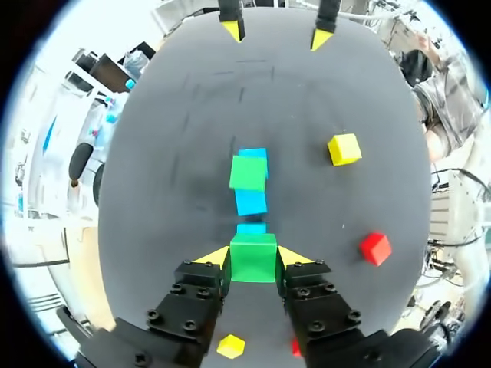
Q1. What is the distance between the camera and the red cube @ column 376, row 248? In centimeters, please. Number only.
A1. 14.4

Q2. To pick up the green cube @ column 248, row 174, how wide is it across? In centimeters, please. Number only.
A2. 3.2

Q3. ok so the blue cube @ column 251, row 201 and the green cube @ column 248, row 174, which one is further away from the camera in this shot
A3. blue cube

